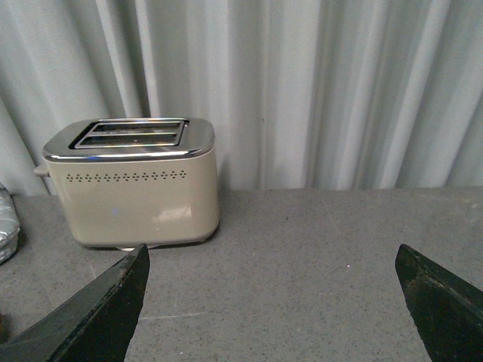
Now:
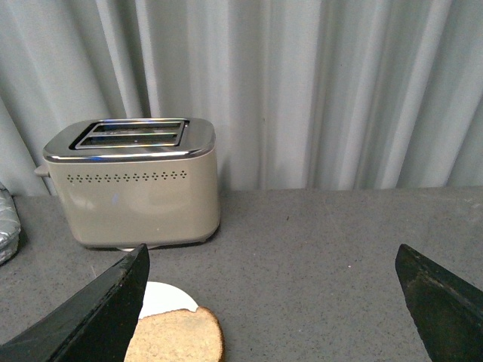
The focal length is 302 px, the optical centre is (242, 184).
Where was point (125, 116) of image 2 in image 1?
[125, 116]
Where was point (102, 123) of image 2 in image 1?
[101, 122]
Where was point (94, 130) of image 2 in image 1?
[94, 130]
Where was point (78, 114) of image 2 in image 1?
[77, 113]
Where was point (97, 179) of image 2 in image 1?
[97, 179]
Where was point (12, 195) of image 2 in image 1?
[11, 195]
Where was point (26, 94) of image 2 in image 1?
[26, 94]
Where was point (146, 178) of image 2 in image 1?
[145, 178]
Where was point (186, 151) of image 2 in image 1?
[186, 151]
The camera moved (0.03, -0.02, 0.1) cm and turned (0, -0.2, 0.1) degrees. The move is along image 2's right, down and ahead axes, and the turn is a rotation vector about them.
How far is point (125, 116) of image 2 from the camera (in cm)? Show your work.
Same point in image 1: (125, 116)
Lens distortion: small
Without the rotation = (125, 116) rotated by (0, 0.2, -0.1) degrees = (126, 116)
Disparity in x = 126 - 125 = 1 px, too small to triangulate
Depth: about 62.3 cm
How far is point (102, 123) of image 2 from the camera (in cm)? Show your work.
Same point in image 1: (101, 122)
Lens distortion: small
Without the rotation = (101, 122) rotated by (0, 0.2, -0.1) degrees = (102, 122)
Disparity in y = 122 - 123 = -1 px, too small to triangulate
Depth: about 51.8 cm
